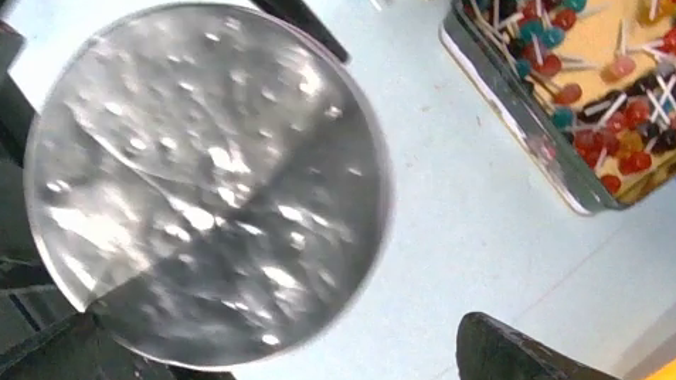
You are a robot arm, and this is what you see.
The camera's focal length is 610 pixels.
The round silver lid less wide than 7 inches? Yes.
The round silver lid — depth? The camera is 5.3 inches from the round silver lid.
